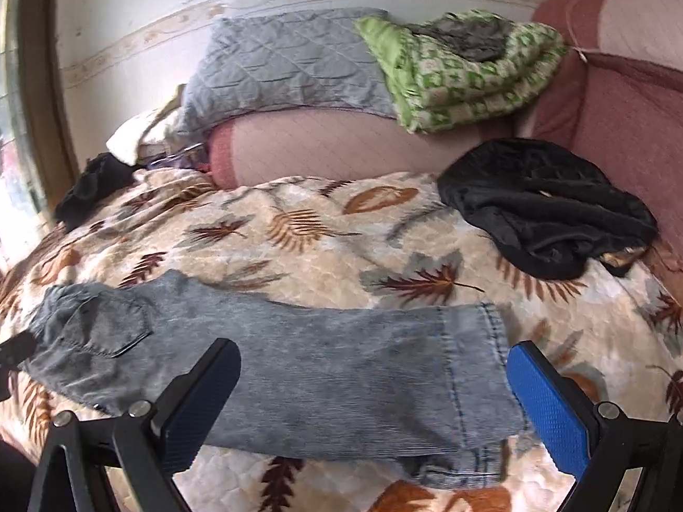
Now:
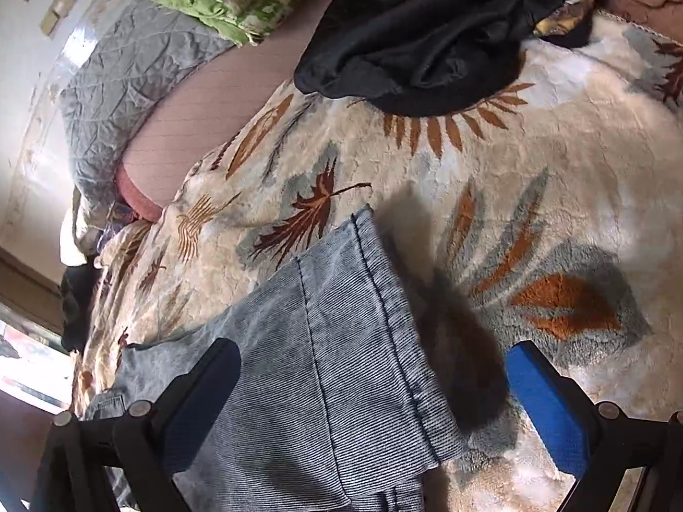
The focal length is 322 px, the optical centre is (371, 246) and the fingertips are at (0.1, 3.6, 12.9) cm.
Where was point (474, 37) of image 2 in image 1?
[571, 245]
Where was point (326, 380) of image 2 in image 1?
[456, 380]
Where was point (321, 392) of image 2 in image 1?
[451, 385]
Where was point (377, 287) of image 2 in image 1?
[497, 344]
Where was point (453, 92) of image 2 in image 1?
[547, 268]
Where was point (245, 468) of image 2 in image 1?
[380, 417]
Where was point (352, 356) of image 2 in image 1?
[477, 372]
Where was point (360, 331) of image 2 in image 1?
[483, 361]
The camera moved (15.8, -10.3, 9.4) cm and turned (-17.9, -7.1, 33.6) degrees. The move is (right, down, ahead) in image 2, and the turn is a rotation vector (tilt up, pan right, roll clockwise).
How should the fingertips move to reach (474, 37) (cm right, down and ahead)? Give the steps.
In image 1: (571, 245)
Lens distortion: too large to triangulate
Depth ≈ 22.0 cm
Right of the camera ≈ 8.7 cm
Down from the camera ≈ -17.7 cm
From the fingertips = (right, down, depth) - fingertips = (8.7, -17.7, 22.0) - (0.1, 3.6, 12.9) = (8.6, -21.3, 9.1) cm
If I closed now, would that point be between the fingertips? no
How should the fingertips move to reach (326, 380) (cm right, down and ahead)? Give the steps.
In image 1: (456, 380)
Lens distortion: too large to triangulate
Depth ≈ 16.2 cm
Right of the camera ≈ -2.4 cm
Down from the camera ≈ 7.2 cm
From the fingertips = (right, down, depth) - fingertips = (-2.4, 7.2, 16.2) - (0.1, 3.6, 12.9) = (-2.5, 3.6, 3.3) cm
If I closed now, would that point be between the fingertips? no
